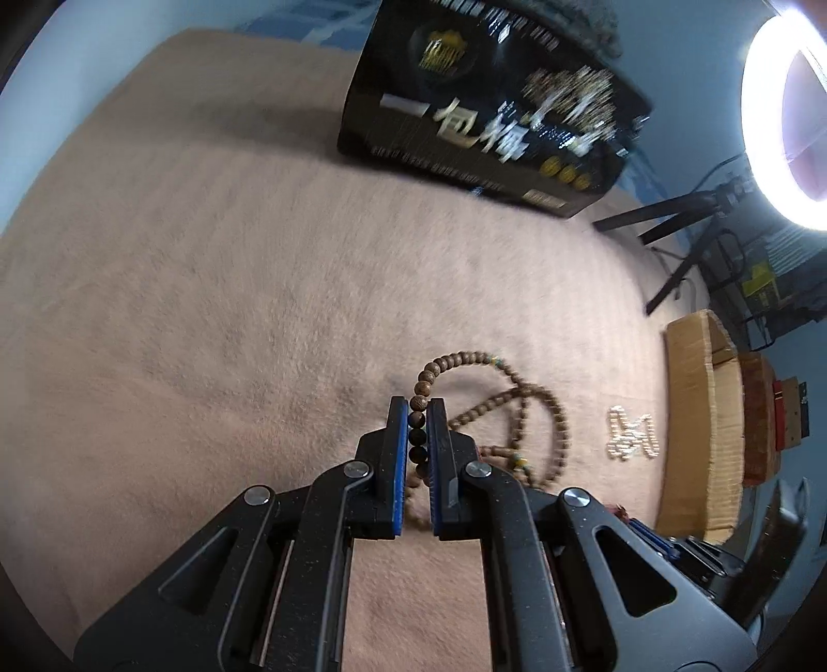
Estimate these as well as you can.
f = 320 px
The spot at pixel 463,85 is 8 centimetres above the work surface.
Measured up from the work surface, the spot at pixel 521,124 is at 7 centimetres.
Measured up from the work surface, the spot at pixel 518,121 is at 7 centimetres.
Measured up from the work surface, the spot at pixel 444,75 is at 8 centimetres.
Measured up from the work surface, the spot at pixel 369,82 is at 7 centimetres.
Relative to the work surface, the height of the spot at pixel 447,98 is 7 centimetres.
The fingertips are 4 centimetres off the work surface.
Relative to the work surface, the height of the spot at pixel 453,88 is 8 centimetres.
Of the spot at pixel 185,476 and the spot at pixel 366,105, the spot at pixel 185,476 is lower.
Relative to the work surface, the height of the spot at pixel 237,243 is 0 centimetres.
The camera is 16 centimetres above the work surface.
